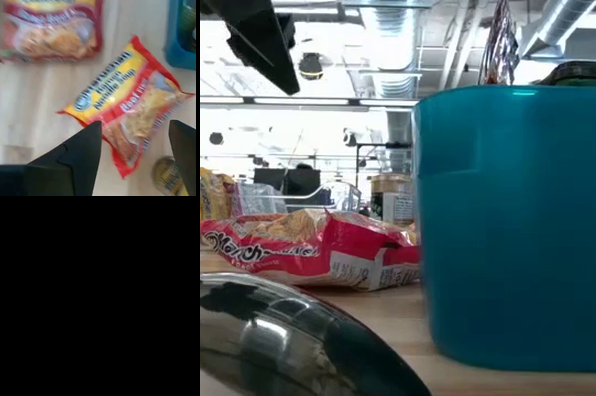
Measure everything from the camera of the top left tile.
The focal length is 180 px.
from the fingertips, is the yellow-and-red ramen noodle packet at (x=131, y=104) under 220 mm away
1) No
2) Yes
2)
